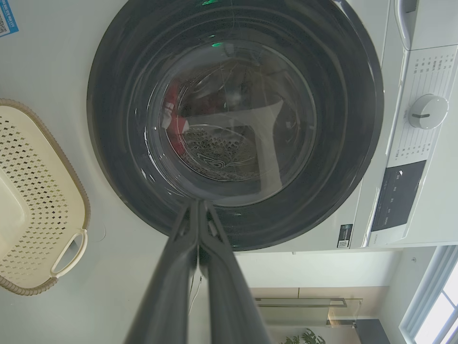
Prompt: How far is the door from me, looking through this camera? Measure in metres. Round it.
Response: 0.33 m

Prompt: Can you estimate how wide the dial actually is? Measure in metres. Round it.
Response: 0.05 m

